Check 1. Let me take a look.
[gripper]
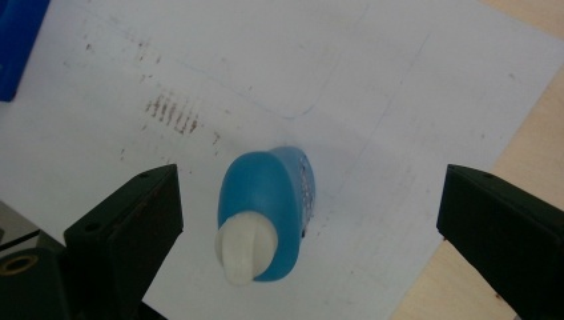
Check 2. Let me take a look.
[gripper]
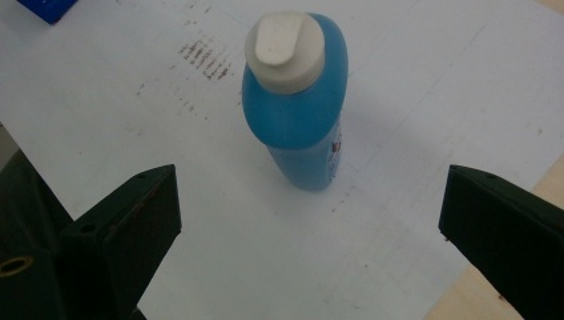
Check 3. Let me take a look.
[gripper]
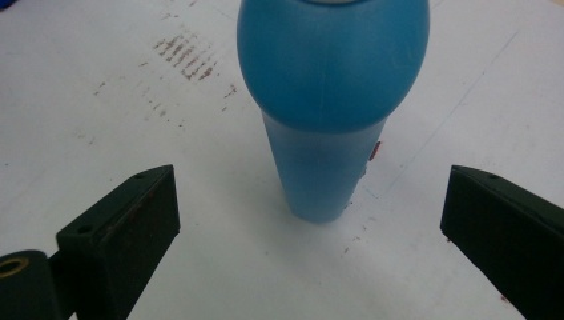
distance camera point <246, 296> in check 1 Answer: Point <246, 296> in check 1 sits about 356mm away.
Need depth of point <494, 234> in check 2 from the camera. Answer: Roughly 74mm from the viewpoint.
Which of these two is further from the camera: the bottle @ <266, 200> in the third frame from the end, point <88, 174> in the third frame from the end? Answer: That would be point <88, 174> in the third frame from the end.
